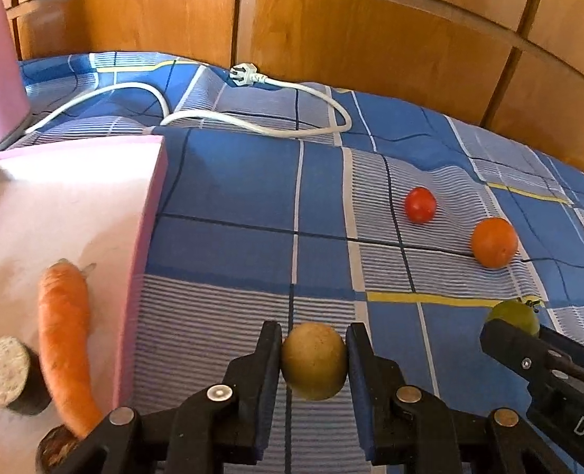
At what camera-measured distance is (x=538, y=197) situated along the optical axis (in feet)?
1.02

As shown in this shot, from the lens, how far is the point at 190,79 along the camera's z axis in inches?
13.50

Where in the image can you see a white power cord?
(262,126)

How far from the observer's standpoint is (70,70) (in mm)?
339

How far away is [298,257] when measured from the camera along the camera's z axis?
20.7cm

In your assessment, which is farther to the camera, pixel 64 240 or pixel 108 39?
pixel 108 39

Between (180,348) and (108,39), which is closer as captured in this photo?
(180,348)

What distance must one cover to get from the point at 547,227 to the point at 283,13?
402 millimetres

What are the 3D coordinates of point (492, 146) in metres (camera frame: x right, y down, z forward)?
(0.272, -0.127, 0.372)

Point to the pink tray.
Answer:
[146, 237]

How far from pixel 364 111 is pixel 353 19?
0.422ft

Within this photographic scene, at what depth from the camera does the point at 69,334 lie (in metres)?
0.11

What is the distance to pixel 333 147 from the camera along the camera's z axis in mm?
277

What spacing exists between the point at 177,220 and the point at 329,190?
0.389 feet

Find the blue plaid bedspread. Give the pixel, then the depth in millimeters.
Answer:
(230, 195), 237 millimeters

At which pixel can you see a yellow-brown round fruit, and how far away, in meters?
(315, 368), 0.105 meters

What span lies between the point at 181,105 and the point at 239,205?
16.8 cm

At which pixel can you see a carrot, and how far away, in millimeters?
[66, 343], 109 millimeters

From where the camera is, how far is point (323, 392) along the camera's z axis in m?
0.11

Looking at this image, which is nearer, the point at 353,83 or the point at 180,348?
the point at 180,348

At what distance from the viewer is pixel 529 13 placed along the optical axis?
0.29 metres

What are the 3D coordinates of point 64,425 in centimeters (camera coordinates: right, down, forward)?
(-9.6, 7.6, 9.3)
